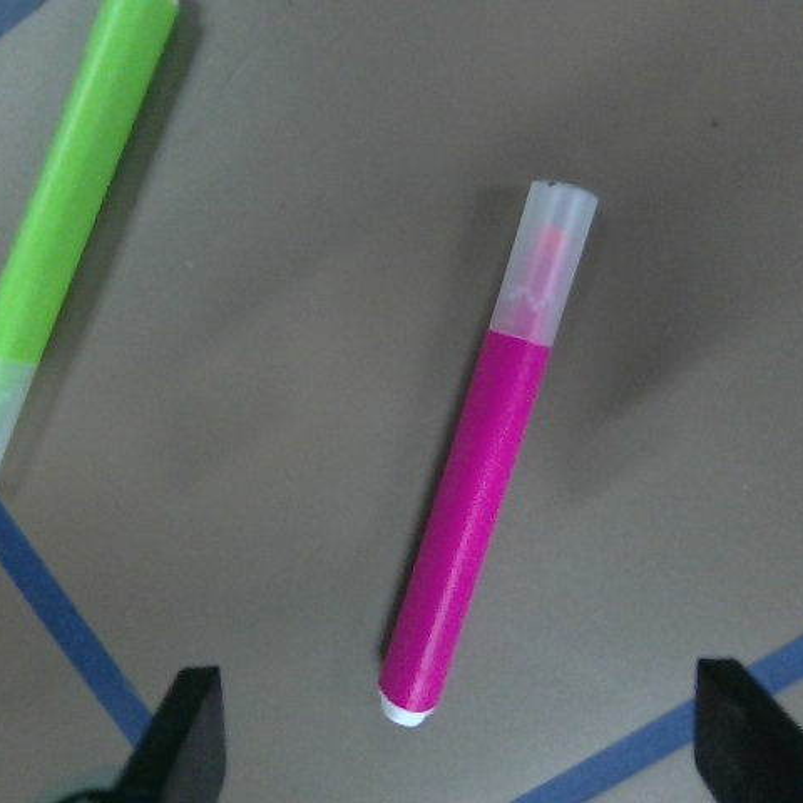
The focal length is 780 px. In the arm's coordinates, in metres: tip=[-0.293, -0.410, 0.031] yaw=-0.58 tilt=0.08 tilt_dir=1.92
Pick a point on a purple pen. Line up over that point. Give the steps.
Purple pen: at (557, 213)
Where the gripper would land: (452, 637)
Gap right in the picture: about 0.025 m
Gap up in the picture: about 0.097 m
Picture right, in the arm's axes = (cos(yaw), sin(yaw)) = (cos(-0.58), sin(-0.58)) = (0.836, -0.548)
Picture up, in the arm's axes = (-sin(yaw), cos(yaw)) = (0.548, 0.836)
Move = gap right * picture right + gap up * picture up = 0.025 * (0.836, -0.548) + 0.097 * (0.548, 0.836) = (0.074, 0.067) m
Target = tip + move = (-0.293, -0.410) + (0.074, 0.067) = (-0.219, -0.343) m
Length of the move = sqrt(0.074^2 + 0.067^2) = 0.100 m
Lined up already (within 0.02 m)? 0.100 >= 0.02, so no
